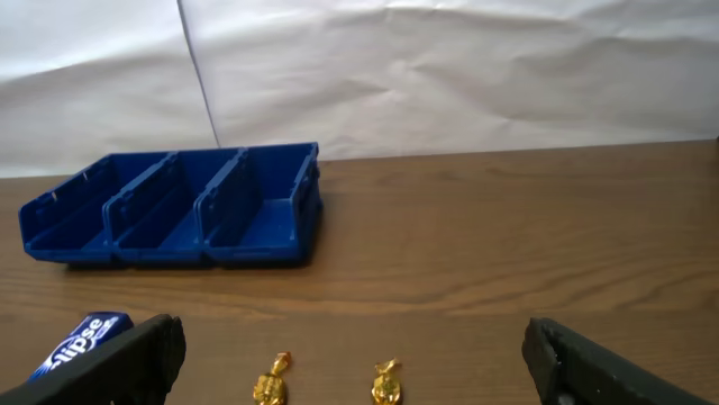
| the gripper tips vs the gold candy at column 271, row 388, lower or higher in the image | higher |
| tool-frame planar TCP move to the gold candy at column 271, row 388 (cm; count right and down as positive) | -6, 17 |
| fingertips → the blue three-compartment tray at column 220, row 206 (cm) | 33 |
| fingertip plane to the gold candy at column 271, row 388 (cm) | 10 |
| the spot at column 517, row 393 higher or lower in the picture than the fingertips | lower |
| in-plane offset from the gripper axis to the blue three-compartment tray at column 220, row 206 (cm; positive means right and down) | -15, 11 |
